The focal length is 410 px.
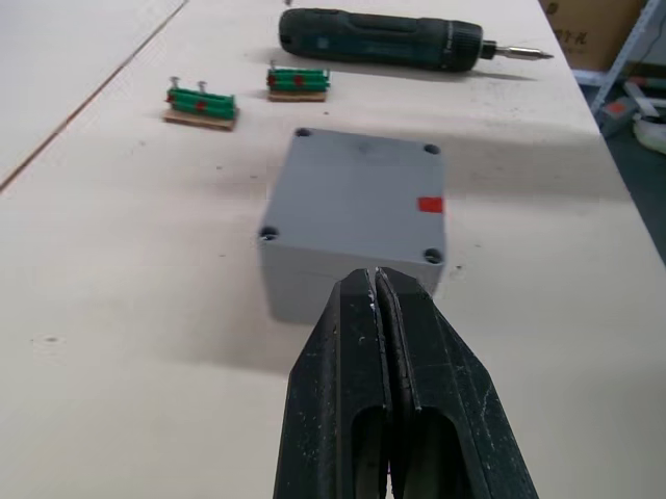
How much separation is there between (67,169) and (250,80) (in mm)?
148

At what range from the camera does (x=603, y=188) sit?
0.880 ft

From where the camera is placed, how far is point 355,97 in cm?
31.4

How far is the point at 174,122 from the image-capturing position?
11.16 inches

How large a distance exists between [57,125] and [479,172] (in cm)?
28.5

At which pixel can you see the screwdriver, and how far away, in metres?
(386, 37), 0.321 metres

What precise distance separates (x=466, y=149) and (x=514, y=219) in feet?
0.221

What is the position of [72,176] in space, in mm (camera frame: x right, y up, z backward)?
(-158, 42, -244)

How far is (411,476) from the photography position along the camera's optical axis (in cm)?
6.4

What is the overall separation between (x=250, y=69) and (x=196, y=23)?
0.346 feet

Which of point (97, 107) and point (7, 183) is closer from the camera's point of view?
point (7, 183)

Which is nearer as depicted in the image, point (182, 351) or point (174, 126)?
point (182, 351)

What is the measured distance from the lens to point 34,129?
272 millimetres

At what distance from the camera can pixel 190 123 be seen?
0.279 meters

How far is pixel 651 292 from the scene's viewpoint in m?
0.214

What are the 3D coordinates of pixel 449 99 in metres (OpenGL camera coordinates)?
(0.090, 0.116, -0.322)

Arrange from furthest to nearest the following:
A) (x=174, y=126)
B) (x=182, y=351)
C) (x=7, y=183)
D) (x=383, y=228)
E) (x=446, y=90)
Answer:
(x=446, y=90), (x=174, y=126), (x=7, y=183), (x=182, y=351), (x=383, y=228)

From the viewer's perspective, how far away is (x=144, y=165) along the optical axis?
0.833 feet
